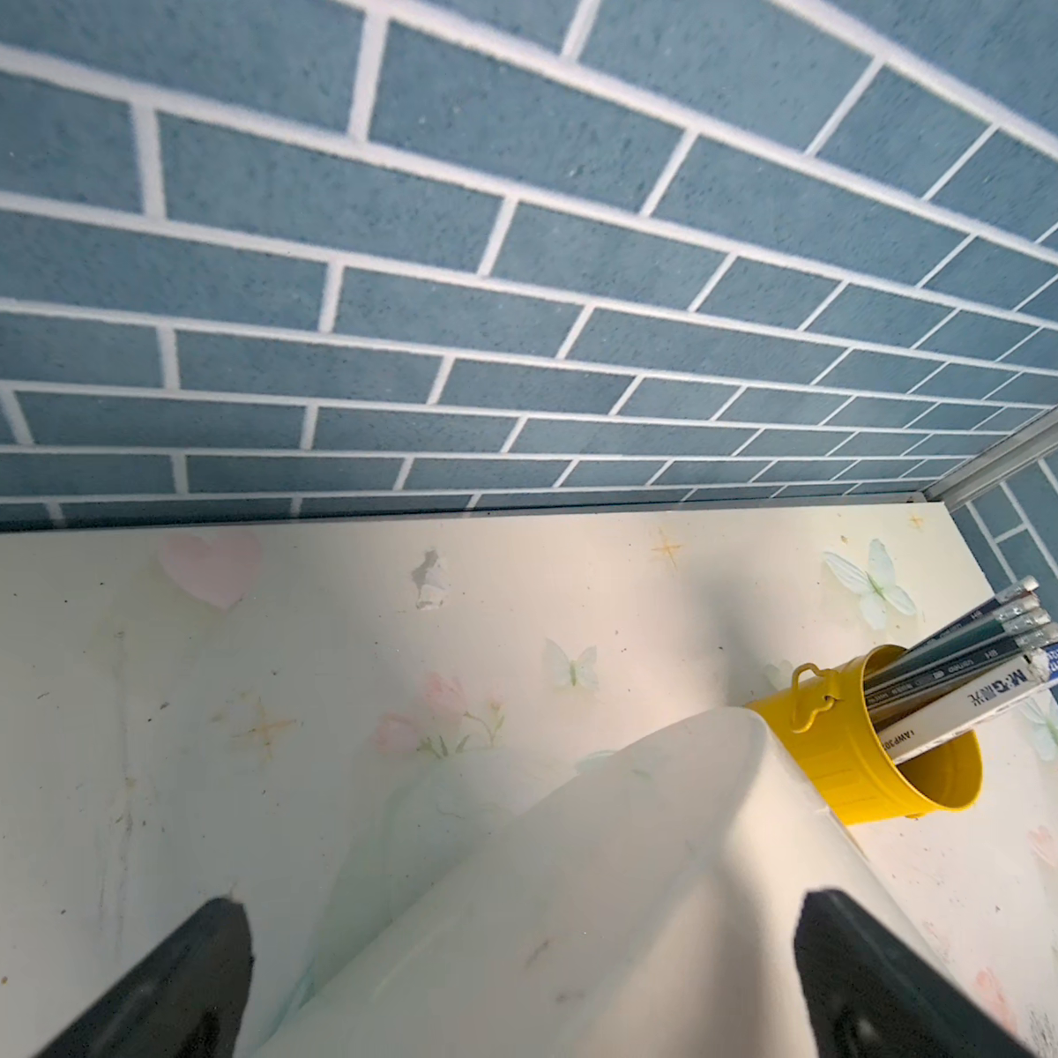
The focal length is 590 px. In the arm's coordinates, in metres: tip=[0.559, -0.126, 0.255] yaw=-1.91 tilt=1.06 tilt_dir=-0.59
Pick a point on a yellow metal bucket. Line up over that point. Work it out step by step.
Yellow metal bucket: pixel (881, 770)
Going straight down, the gripper lands at: (321, 930)
Gap right in the image ≈ 0.280 m
Gap up in the image ≈ 0.073 m
Image right, in the arm's axes = (cos(yaw), sin(yaw)) = (cos(-1.91), sin(-1.91)) = (-0.333, -0.943)
Image up, in the arm's axes = (-sin(yaw), cos(yaw)) = (0.943, -0.333)
Move = gap right × image right + gap up × image up = 0.280 × (-0.333, -0.943) + 0.073 × (0.943, -0.333) = (-0.024, -0.288) m
Target = tip + move = (0.559, -0.126) + (-0.024, -0.288) = (0.535, -0.414) m
Distance to move = √((-0.024)² + (-0.288)²) = 0.289 m
Lined up already (within 0.02 m)? 0.289 ≥ 0.02, so no
